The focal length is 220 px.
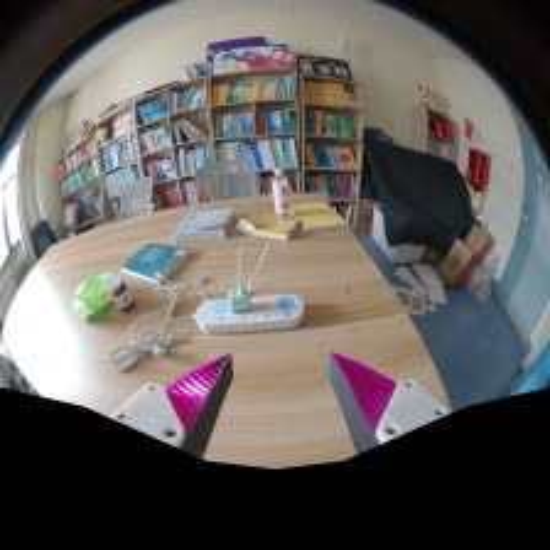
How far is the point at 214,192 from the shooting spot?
1.562 m

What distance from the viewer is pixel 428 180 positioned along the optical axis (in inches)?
65.72

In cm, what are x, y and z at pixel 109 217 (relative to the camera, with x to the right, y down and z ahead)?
(-195.0, -67.1, 187.2)

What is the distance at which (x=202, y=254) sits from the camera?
0.703 metres

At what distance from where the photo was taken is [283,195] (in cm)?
80.1

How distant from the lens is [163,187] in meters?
1.945

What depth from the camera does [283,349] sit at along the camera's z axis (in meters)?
0.401

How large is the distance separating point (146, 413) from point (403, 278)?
1960 mm

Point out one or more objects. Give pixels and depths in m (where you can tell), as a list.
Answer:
- round wooden table (295,369): 0.364 m
- white cable (153,337)
- black cloth (418,197): 1.639 m
- green charger (241,298): 0.424 m
- teal book (155,261): 0.649 m
- yellow folder (313,219): 0.831 m

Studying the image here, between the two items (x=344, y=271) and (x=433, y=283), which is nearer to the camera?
(x=344, y=271)

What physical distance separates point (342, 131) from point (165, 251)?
2.026 meters

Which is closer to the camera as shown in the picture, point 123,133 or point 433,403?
point 433,403

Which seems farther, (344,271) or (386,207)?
(386,207)

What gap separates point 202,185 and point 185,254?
3.422ft

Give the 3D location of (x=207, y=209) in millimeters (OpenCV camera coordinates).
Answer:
(-360, -342, 1064)

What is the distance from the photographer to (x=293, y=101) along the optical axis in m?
1.526

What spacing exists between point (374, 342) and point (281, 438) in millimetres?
262

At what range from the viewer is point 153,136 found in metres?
1.545
